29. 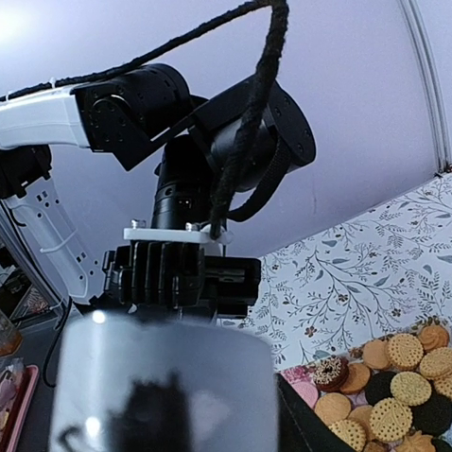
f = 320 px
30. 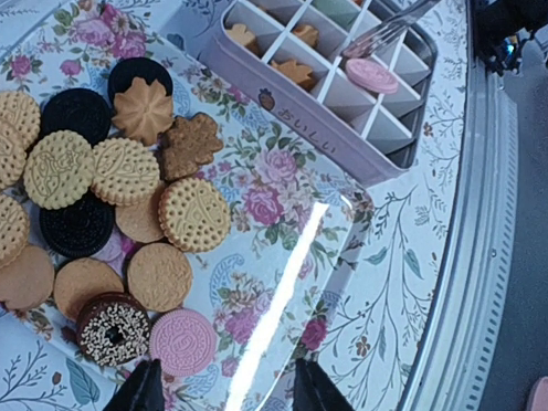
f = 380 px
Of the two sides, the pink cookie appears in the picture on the left.
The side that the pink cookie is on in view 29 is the right.
